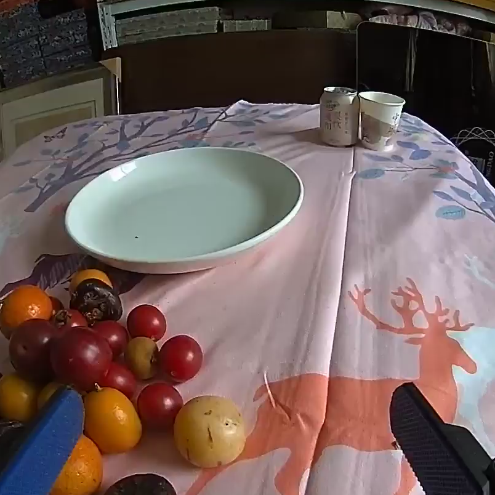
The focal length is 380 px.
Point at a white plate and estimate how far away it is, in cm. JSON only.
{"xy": [182, 210], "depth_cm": 42.0}
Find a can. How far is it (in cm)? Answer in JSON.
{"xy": [340, 101], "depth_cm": 52.0}
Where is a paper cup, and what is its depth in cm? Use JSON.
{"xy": [381, 109], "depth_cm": 49.4}
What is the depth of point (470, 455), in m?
0.068
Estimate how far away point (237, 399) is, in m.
0.237
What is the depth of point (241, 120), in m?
0.680
